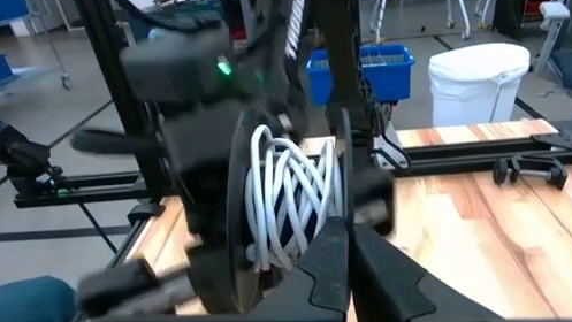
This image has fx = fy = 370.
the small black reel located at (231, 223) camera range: 118 mm
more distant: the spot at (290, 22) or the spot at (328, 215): the spot at (290, 22)
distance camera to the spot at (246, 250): 125 mm
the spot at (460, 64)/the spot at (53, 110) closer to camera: the spot at (460, 64)
